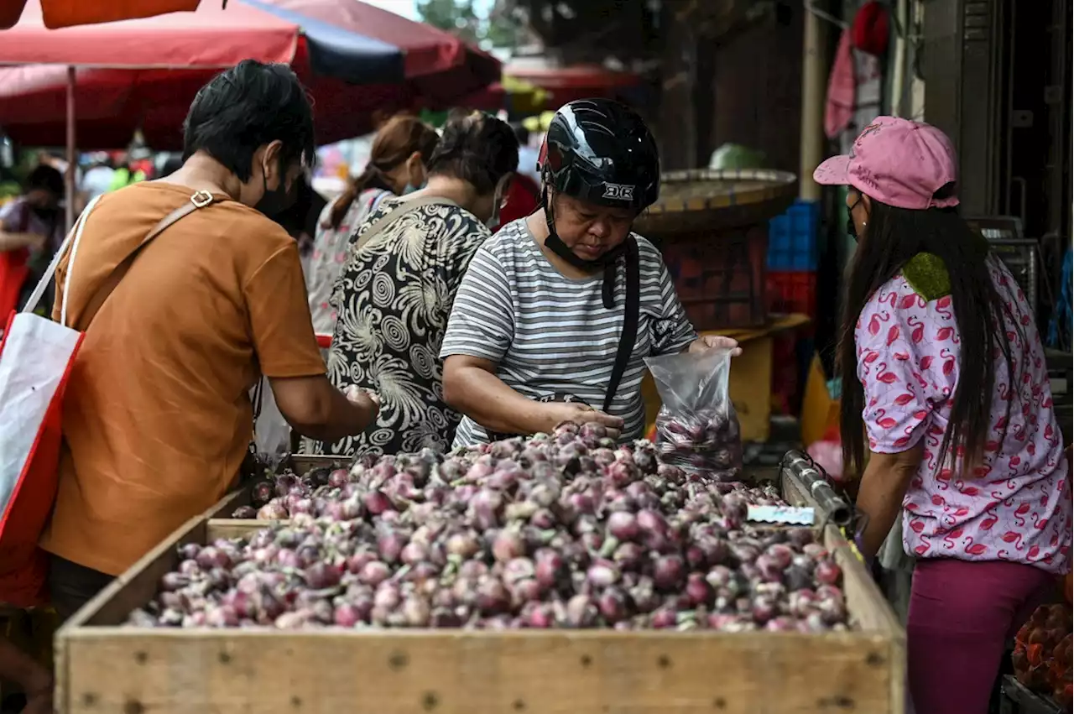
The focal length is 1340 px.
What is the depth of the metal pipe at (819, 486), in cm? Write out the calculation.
Endpoints: (785, 453), (854, 528)
Real size ≈ 21.8 cm
Apparent size = √((854 − 785)² + (528 − 453)²) = 102 px
Distance from the camera = focal length × real size / apparent size = 1340 × 21.8 / 102 = 286.4 cm
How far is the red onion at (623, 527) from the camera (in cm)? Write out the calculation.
Endpoints: (606, 527), (639, 527)
Real size ≈ 5.7 cm
Apparent size = 639 − 606 = 33 px
Distance from the camera = focal length × real size / apparent size = 1340 × 5.7 / 33 = 231.5 cm
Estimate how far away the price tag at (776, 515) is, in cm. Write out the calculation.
Endpoints: (747, 513), (814, 516)
Real size ≈ 13.8 cm
Apparent size = √((814 − 747)² + (516 − 513)²) = 67 px
Distance from the camera = focal length × real size / apparent size = 1340 × 13.8 / 67 = 276.0 cm
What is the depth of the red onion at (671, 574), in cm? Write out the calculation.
Endpoints: (669, 554), (669, 590)
Real size ≈ 6.1 cm
Apparent size = 590 − 554 = 36 px
Distance from the camera = focal length × real size / apparent size = 1340 × 6.1 / 36 = 227.1 cm
